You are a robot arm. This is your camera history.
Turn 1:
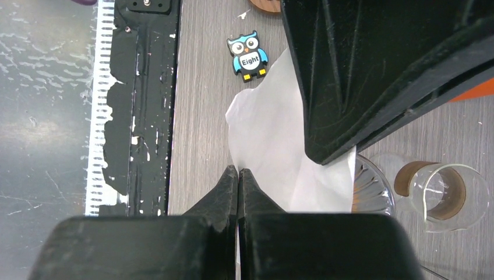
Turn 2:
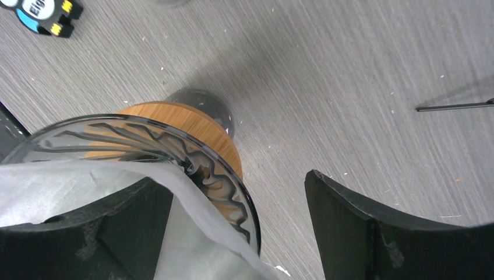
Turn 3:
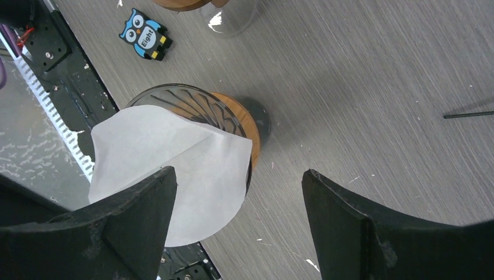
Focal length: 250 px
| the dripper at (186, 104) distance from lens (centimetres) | 17.9 |
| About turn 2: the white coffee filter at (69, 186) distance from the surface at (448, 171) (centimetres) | 39.8 |
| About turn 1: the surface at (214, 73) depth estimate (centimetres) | 40.3 |
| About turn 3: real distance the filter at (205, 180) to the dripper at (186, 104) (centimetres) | 6.4 |
